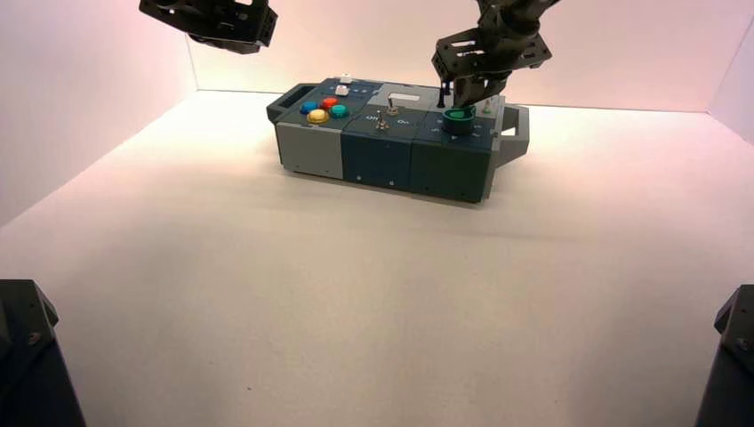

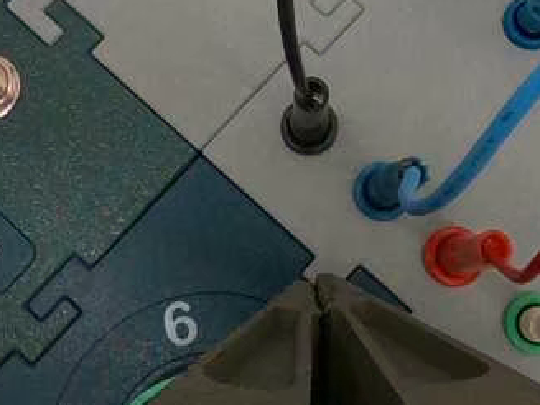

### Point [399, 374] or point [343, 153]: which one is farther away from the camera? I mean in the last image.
point [343, 153]

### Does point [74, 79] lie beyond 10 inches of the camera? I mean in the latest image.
no

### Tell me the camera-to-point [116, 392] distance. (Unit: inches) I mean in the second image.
6.3

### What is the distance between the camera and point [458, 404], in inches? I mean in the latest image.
3.2

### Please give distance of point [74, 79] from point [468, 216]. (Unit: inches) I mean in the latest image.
3.9

